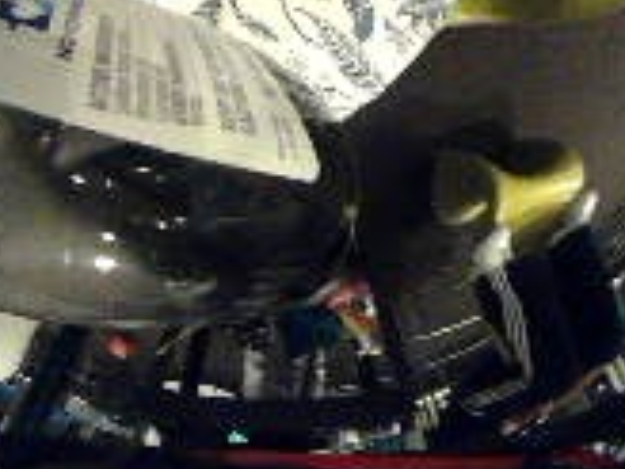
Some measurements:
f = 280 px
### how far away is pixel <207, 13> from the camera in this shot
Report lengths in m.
0.201 m.

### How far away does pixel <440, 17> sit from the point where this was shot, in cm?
23.5 cm.

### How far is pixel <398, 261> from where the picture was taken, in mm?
1755 mm.

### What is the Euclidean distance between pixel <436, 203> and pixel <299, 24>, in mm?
1389 mm.

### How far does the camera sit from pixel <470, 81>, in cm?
110.5 cm.

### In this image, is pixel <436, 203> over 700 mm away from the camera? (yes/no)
Yes.

